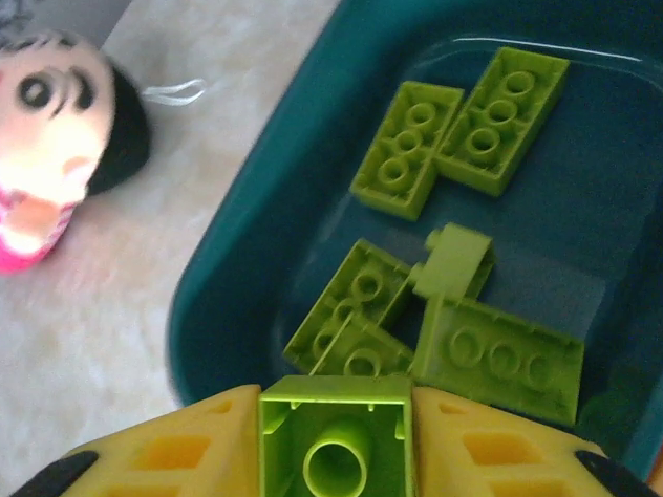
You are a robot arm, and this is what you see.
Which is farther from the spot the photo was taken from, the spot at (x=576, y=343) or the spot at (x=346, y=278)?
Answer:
The spot at (x=346, y=278).
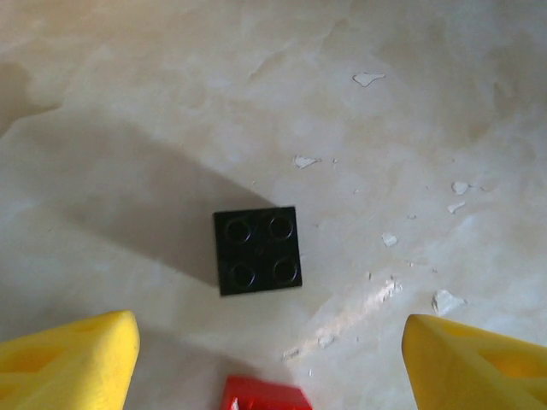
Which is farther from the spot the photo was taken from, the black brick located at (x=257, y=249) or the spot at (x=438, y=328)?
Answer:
The black brick located at (x=257, y=249).
